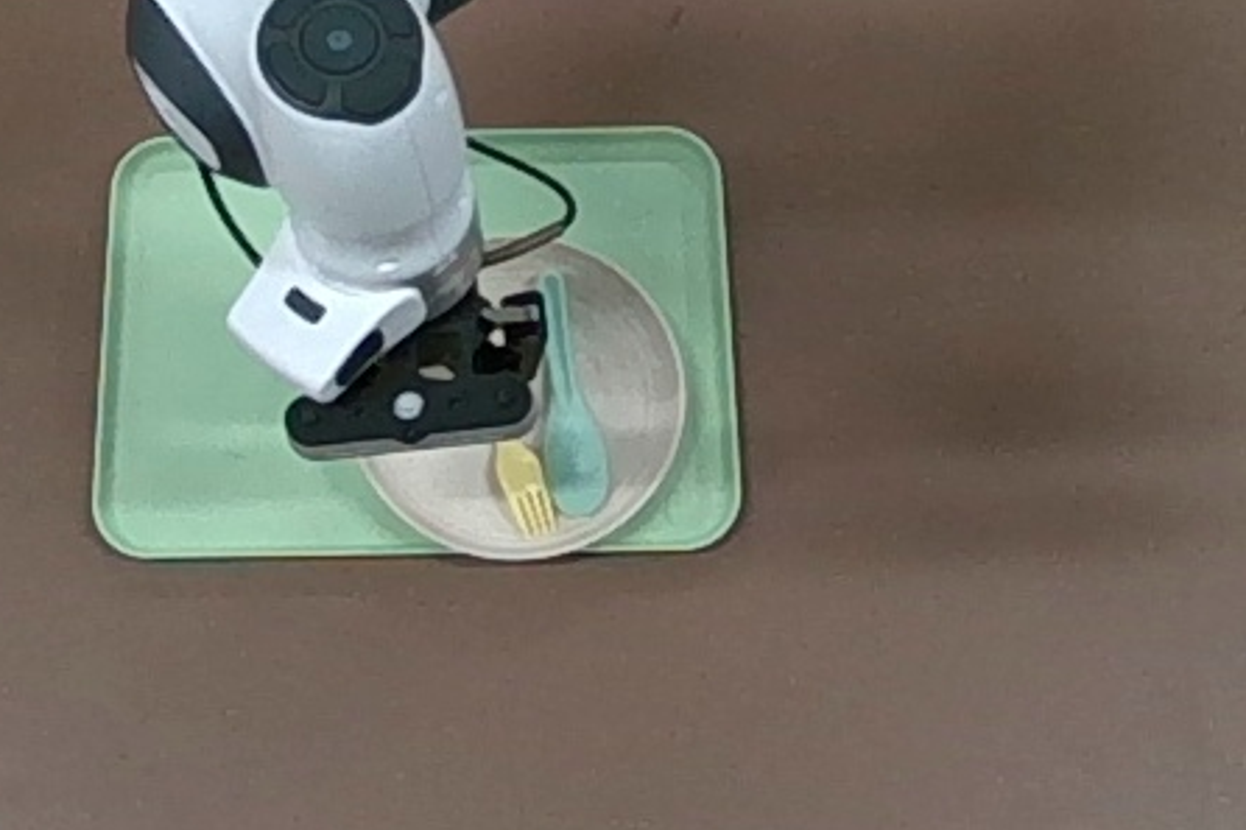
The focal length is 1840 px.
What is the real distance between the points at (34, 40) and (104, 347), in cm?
22.5
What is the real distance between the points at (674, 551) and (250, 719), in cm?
26.4
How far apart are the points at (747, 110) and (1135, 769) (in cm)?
45.3
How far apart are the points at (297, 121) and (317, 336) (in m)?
0.144
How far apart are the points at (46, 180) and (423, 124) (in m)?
0.486
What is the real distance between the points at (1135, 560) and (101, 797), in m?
0.611
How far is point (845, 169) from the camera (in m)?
1.162
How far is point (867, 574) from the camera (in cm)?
107.0
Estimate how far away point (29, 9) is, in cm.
122.0
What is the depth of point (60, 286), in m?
1.144
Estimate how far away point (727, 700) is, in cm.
104.8
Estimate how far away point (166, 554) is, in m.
1.088
